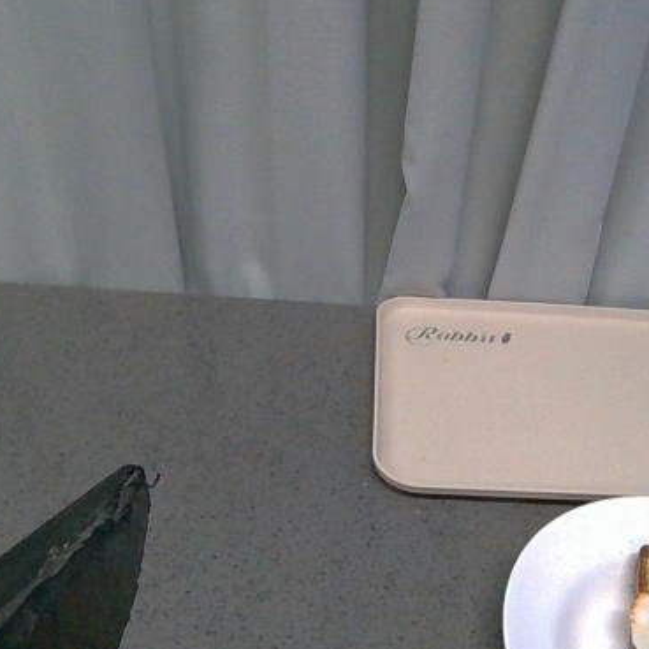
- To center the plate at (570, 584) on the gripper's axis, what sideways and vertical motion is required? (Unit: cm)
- 10.9 cm to the right, then 24.7 cm down.
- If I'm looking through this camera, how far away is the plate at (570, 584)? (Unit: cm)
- 40.7 cm.
